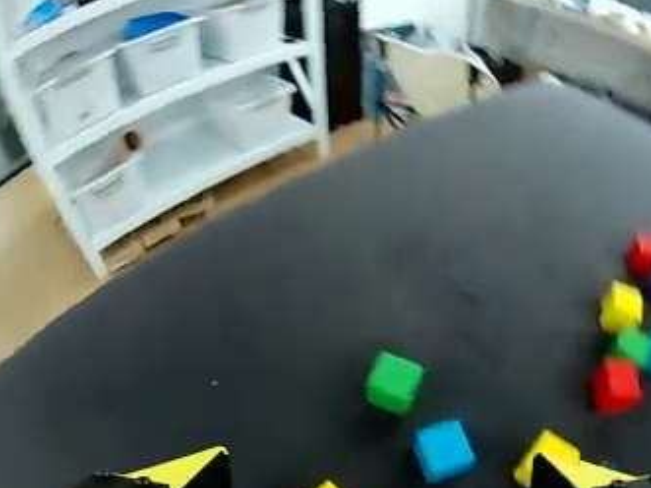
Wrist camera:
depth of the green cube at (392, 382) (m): 0.28
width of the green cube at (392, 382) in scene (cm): 3
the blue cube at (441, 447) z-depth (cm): 25
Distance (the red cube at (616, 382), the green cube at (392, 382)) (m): 0.17
